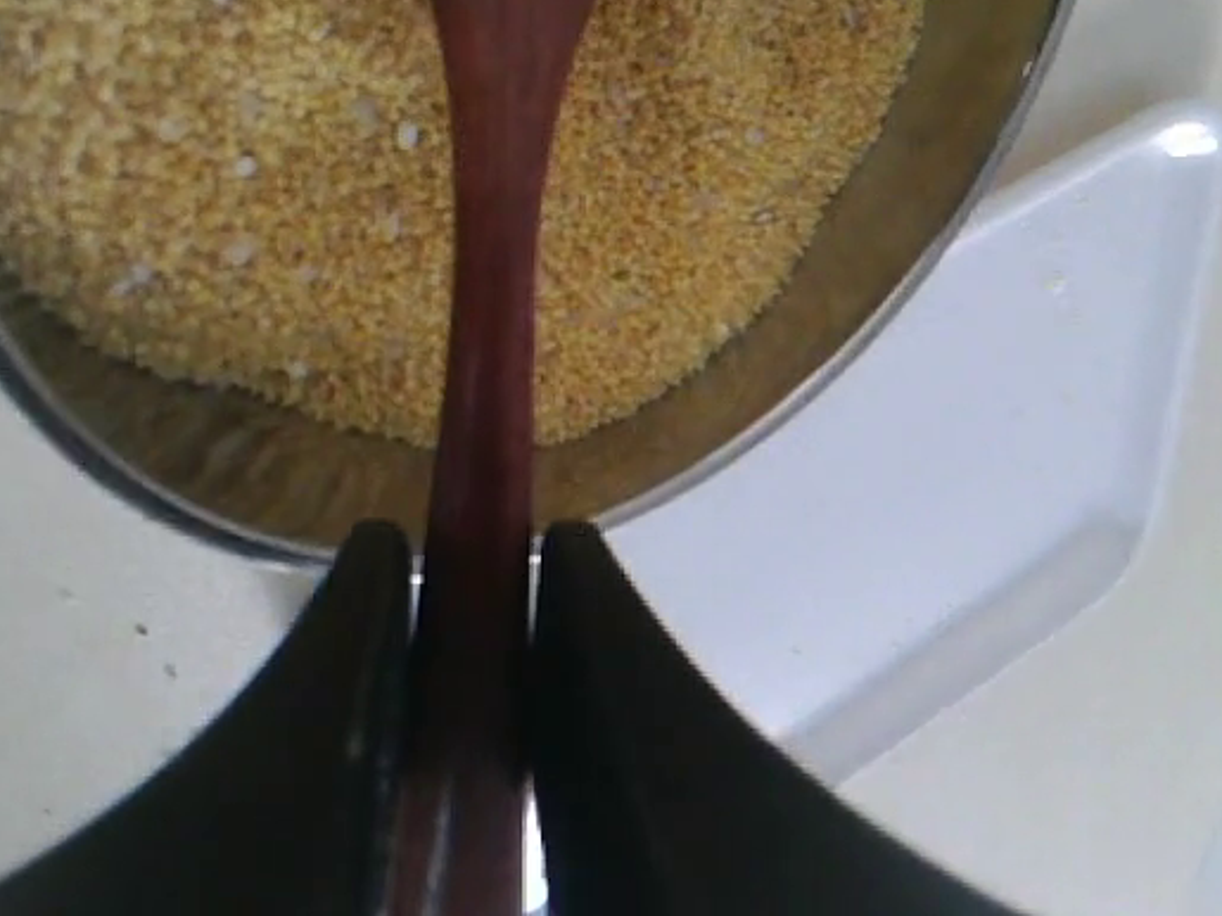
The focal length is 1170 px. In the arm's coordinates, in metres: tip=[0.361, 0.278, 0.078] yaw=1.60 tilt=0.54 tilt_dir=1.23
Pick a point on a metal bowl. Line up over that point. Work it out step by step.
Metal bowl: at (250, 475)
Spot straight below the gripper: (344, 433)
Gap right in the picture ~ -0.015 m
Gap up in the picture ~ 0.002 m
Picture right, in the arm's axes = (cos(yaw), sin(yaw)) = (cos(1.60), sin(1.60)) = (-0.029, 1.000)
Picture up, in the arm's axes = (-sin(yaw), cos(yaw)) = (-1.000, -0.029)
Move = gap right * picture right + gap up * picture up = -0.015 * (-0.029, 1.000) + 0.002 * (-1.000, -0.029) = (-0.002, -0.015) m
Goal = tip + move = (0.361, 0.278) + (-0.002, -0.015) = (0.359, 0.263) m
Length of the move = sqrt((-0.002)**2 + (-0.015)**2) = 0.015 m
Already lined up (within 0.02 m)? 0.015 < 0.02, so yes
